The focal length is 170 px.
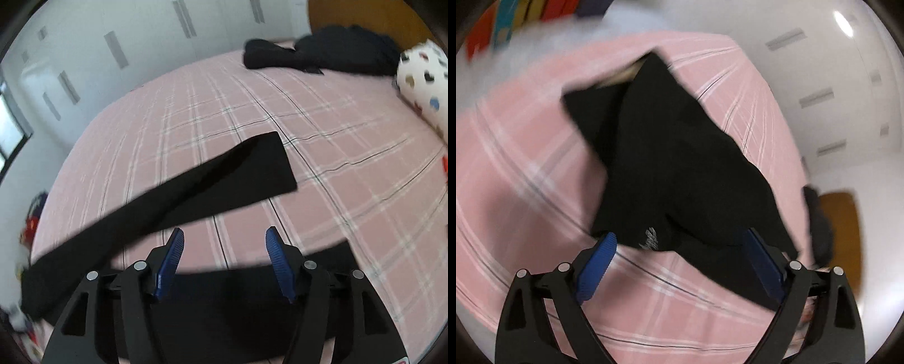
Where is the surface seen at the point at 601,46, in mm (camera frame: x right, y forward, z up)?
(-96, 142, 163)

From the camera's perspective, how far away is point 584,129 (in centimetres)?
12.3

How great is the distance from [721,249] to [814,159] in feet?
9.114

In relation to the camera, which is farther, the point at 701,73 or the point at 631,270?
the point at 701,73

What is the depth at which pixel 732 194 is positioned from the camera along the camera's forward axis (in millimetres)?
237

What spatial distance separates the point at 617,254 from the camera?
0.399 feet

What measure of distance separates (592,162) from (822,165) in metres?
3.031

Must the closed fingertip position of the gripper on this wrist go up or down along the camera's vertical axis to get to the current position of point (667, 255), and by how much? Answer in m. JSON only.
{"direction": "down", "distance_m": 0.036}

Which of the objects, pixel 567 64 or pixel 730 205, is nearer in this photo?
pixel 567 64

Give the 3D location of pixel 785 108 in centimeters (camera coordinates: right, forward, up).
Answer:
(136.6, 177.9, 95.1)

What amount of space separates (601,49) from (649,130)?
0.126 m

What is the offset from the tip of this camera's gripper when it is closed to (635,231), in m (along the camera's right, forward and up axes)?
(-0.037, 0.004, -0.006)

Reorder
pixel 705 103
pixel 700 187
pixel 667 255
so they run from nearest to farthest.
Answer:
pixel 667 255, pixel 700 187, pixel 705 103

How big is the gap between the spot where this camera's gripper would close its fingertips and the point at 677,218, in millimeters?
38

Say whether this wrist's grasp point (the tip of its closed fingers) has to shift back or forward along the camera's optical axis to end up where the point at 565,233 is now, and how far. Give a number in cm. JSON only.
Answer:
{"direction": "back", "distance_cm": 3.1}

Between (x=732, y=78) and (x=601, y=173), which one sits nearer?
(x=601, y=173)

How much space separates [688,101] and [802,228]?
3.157ft

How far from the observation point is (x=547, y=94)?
98mm

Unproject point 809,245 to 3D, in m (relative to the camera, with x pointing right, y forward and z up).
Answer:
(1.012, 0.993, -0.502)

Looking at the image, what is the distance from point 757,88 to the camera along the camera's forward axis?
63.5cm

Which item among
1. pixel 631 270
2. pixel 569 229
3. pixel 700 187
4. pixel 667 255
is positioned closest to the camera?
pixel 569 229

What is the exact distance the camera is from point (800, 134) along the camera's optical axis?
6.321 ft

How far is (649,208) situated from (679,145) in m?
0.077

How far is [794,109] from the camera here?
172.2 centimetres

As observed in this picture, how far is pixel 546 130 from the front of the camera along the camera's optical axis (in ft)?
0.322

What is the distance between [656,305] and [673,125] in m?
0.189

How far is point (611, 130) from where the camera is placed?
0.461 feet
